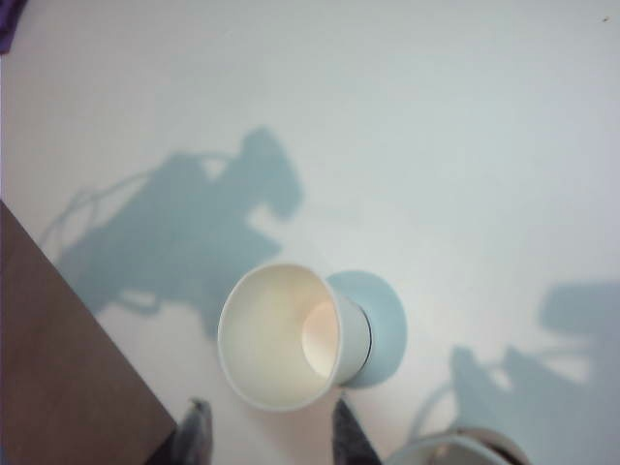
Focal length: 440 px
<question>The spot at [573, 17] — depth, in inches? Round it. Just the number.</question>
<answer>12</answer>
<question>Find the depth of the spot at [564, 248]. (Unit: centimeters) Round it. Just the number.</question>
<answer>26</answer>
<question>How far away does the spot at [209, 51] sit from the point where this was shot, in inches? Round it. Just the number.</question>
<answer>17</answer>
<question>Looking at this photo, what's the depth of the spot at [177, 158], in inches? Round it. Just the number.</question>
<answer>16</answer>
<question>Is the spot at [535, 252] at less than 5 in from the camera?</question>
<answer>No</answer>
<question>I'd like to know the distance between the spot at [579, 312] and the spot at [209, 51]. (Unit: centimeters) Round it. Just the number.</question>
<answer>38</answer>
